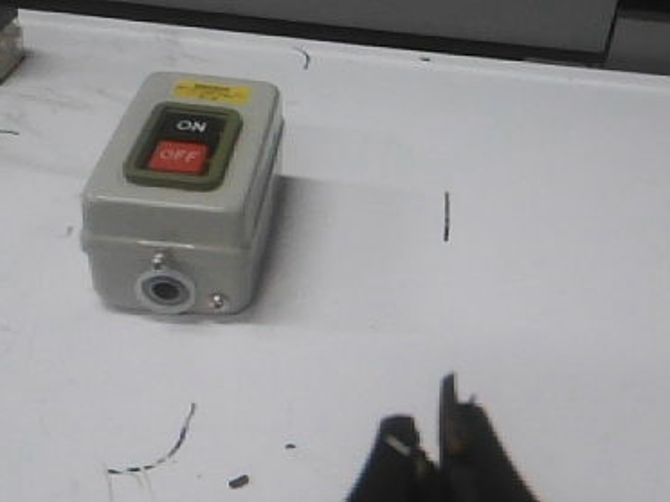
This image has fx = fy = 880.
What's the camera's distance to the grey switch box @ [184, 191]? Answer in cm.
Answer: 31 centimeters
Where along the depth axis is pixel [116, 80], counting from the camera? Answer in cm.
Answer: 47 centimeters
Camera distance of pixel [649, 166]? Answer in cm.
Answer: 43 centimeters
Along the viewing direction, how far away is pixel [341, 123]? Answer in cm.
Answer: 45 centimeters
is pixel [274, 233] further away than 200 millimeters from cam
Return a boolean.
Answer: true
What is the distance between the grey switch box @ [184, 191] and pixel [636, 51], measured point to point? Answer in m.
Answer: 0.33 meters
